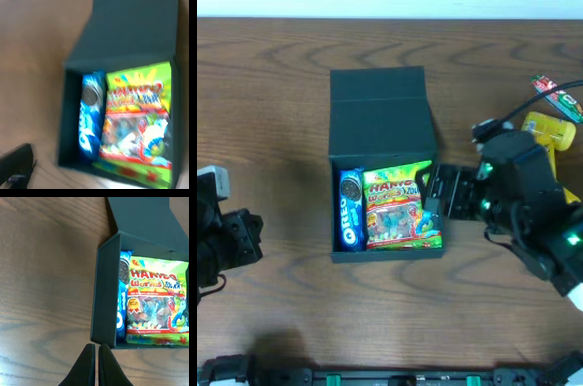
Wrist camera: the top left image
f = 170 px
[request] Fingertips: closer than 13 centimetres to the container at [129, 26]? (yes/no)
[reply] no
